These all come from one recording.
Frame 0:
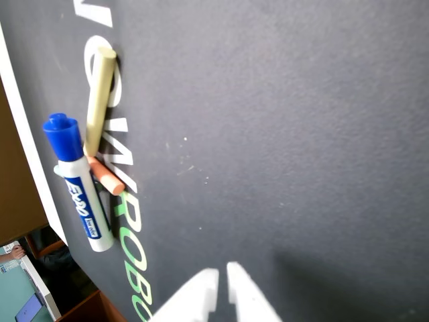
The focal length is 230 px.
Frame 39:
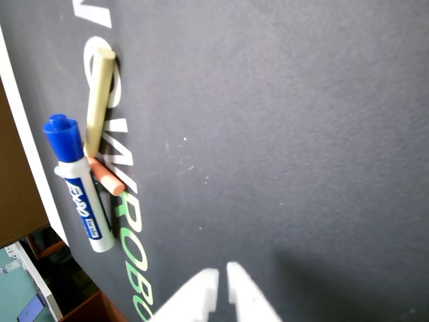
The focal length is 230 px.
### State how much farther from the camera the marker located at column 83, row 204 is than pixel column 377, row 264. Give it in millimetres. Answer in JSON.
{"estimate_mm": 96}

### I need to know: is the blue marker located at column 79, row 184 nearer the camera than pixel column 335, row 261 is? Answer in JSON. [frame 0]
{"estimate": false}

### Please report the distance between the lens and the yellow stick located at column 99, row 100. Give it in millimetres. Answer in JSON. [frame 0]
{"estimate_mm": 132}

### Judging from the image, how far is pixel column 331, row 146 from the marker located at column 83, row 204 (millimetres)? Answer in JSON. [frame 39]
{"estimate_mm": 163}

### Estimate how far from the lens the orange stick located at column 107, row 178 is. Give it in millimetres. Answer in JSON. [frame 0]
{"estimate_mm": 160}

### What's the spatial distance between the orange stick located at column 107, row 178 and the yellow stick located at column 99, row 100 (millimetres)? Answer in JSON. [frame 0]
{"estimate_mm": 54}

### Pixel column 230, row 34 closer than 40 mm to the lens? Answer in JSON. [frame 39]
{"estimate": false}

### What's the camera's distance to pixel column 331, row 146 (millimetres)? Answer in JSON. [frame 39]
{"estimate_mm": 67}

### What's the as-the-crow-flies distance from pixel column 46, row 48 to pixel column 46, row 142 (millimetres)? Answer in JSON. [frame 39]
{"estimate_mm": 114}

